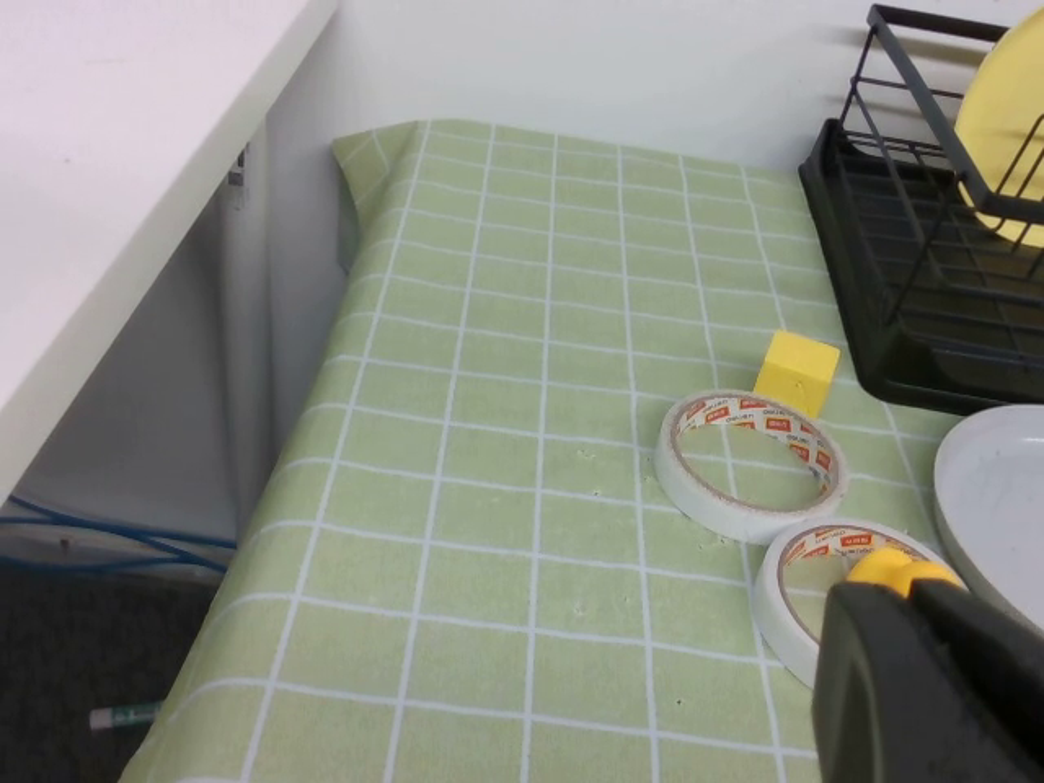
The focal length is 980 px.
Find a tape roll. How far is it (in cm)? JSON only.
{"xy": [741, 521], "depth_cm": 45.7}
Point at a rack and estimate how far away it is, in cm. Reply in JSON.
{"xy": [940, 297], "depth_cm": 61.3}
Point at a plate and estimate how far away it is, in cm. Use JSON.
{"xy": [990, 455], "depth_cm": 53.9}
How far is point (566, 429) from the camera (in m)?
0.507
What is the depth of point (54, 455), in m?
1.056
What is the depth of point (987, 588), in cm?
45.2
